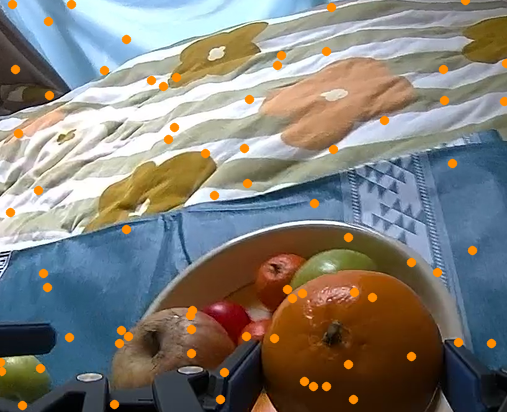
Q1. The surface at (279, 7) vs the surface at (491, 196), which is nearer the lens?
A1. Between the surface at (279, 7) and the surface at (491, 196), the lens is nearest to the surface at (491, 196).

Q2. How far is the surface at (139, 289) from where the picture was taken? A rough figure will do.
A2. The estimated depth of the surface at (139, 289) from the camera is 37 cm.

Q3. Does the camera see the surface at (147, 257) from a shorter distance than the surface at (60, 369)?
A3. Nope.

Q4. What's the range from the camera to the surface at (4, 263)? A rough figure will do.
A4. Relative to the camera, the surface at (4, 263) sits at a depth of 49 cm.

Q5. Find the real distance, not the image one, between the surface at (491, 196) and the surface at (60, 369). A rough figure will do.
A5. Between the surface at (491, 196) and the surface at (60, 369), the distance is 36 cm.

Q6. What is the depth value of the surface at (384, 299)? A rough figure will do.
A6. The distance from the camera to the surface at (384, 299) is 12 cm.

